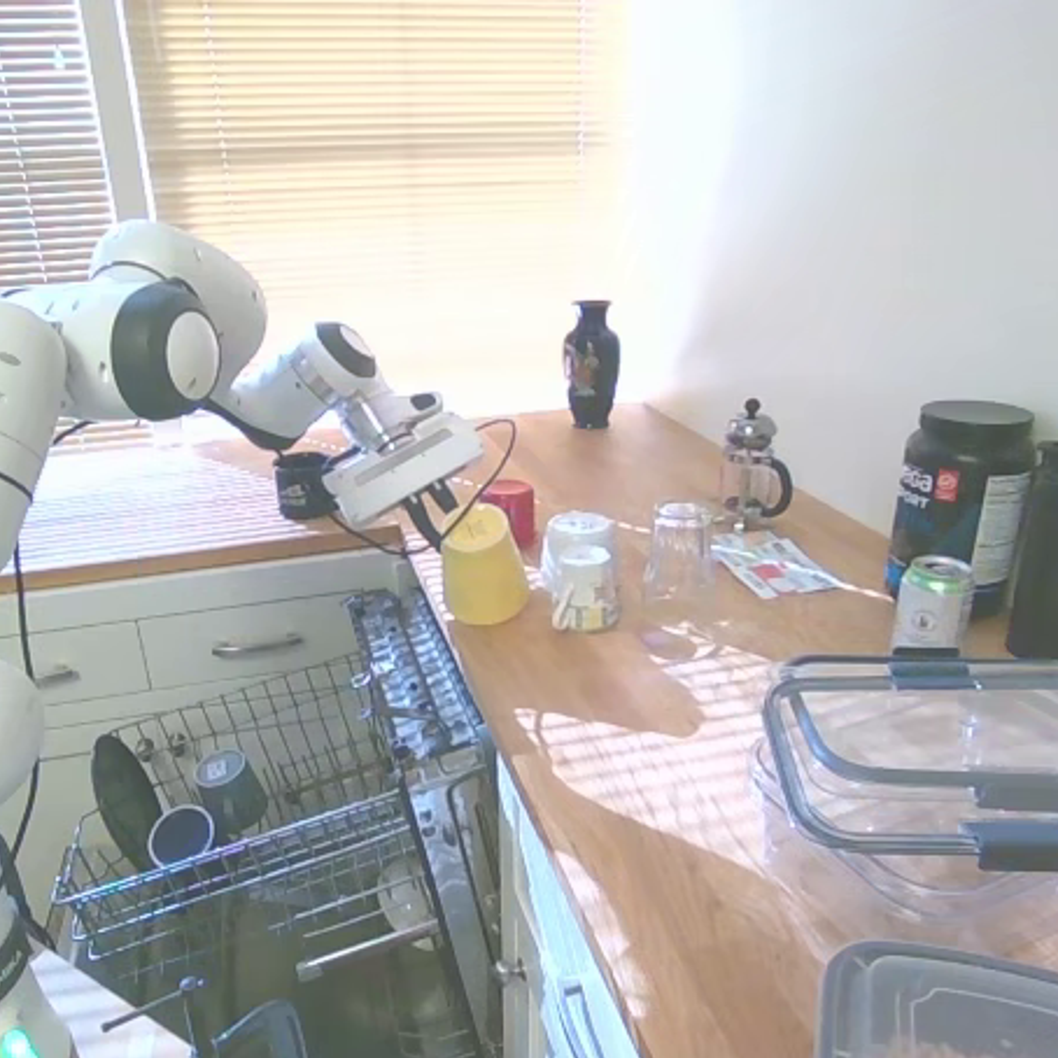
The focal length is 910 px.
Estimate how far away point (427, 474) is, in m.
1.141
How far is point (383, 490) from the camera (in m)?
1.129
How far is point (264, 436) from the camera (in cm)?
109.0
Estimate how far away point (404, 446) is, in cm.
115.0
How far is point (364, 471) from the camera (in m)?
1.138
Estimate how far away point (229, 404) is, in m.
1.004
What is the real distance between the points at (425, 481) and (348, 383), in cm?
15.6
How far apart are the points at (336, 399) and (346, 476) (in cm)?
9.9
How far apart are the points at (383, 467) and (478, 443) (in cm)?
12.6
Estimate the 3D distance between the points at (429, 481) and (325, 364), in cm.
19.6
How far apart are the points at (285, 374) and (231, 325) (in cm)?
21.9
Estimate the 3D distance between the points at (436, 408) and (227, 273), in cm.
37.0
